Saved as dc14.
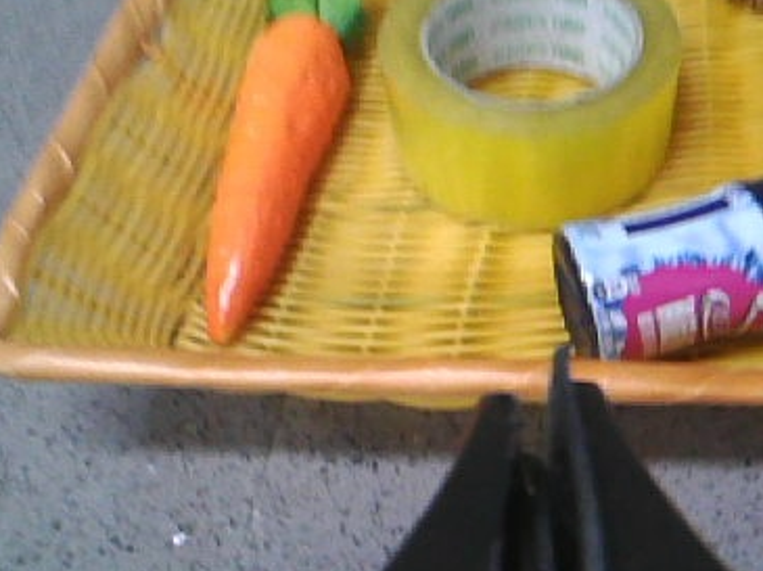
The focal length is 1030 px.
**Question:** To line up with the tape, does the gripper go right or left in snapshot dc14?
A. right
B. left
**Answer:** B.

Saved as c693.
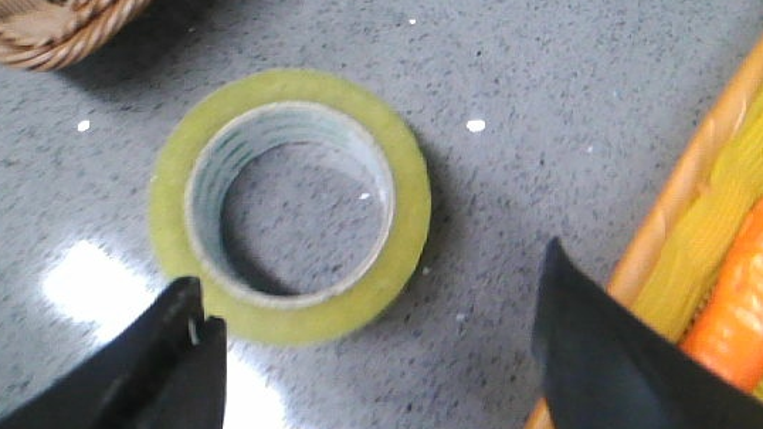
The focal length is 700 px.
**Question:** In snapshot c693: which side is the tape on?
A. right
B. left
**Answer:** B.

